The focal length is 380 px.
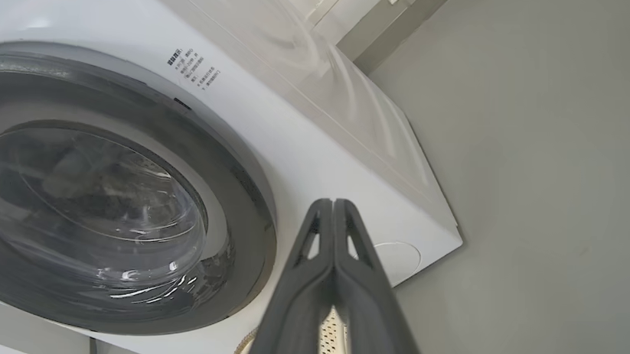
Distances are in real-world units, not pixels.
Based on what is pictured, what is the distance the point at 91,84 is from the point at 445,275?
0.527 meters

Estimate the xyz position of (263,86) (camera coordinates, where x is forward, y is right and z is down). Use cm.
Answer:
(39.1, -5.4, -9.5)

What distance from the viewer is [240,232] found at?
461 mm

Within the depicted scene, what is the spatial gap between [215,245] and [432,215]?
296mm

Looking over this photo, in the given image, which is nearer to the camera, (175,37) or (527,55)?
(175,37)

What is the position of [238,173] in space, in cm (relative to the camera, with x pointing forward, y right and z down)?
(40.4, -8.2, -0.3)

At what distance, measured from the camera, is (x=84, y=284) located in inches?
22.82

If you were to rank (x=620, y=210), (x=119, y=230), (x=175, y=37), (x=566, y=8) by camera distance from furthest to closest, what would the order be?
(x=566, y=8) > (x=119, y=230) > (x=620, y=210) > (x=175, y=37)

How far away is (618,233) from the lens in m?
0.423

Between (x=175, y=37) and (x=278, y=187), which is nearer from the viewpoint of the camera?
(x=175, y=37)

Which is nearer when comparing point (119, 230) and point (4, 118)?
point (4, 118)

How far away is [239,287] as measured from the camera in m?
0.536

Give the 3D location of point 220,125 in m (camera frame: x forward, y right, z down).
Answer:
(0.403, -0.102, -0.055)

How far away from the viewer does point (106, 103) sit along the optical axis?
34.7cm

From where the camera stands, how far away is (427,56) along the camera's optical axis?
0.987 m

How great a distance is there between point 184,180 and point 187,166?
0.093ft

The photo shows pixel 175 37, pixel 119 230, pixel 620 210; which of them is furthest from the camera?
pixel 119 230

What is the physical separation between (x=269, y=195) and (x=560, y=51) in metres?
0.579

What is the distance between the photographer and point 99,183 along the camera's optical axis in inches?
19.40

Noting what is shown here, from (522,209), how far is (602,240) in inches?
4.48

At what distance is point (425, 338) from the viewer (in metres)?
0.550

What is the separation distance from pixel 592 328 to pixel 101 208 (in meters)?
0.620

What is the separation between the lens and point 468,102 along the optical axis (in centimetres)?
75.5
